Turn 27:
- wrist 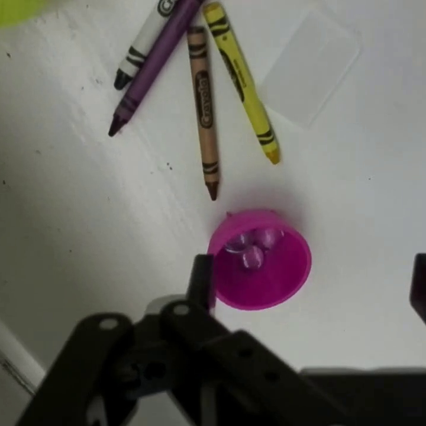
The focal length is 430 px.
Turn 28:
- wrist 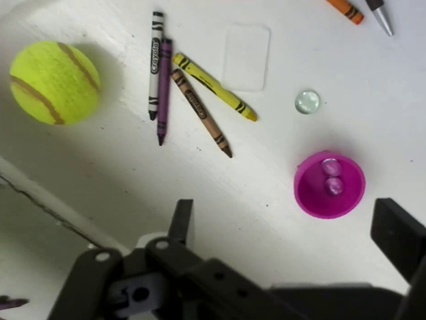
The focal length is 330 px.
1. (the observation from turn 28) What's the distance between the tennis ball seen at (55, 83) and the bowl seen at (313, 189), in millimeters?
About 234 mm.
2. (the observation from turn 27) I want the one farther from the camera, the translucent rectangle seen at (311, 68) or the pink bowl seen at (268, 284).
My answer is the pink bowl.
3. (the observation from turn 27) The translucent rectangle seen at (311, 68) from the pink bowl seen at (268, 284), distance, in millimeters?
I'd say 124 mm.
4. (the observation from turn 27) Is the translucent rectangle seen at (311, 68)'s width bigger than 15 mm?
yes
